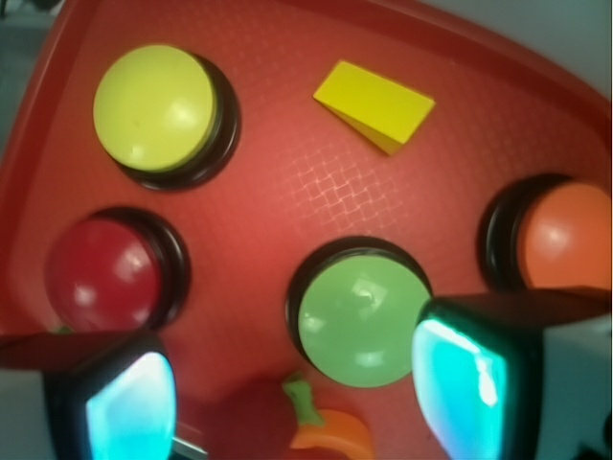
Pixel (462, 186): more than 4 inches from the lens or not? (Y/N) Y
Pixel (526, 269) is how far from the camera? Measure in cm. 15.3 centimeters
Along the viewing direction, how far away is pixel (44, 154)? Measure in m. 0.201 meters
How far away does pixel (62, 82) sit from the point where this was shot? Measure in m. 0.197 meters
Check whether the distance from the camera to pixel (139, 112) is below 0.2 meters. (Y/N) Y
